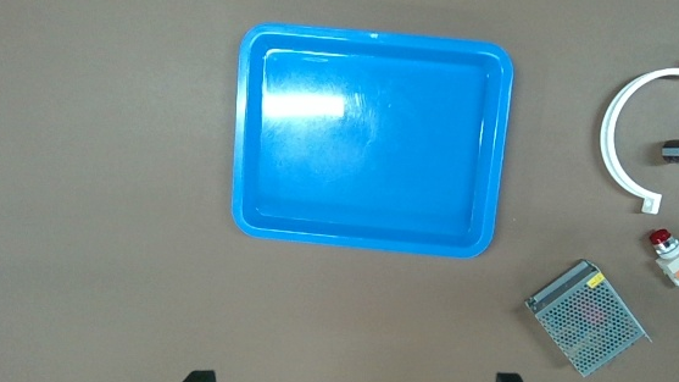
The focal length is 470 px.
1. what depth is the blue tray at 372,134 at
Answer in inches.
24.0 in.
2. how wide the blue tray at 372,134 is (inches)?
13.1 in.
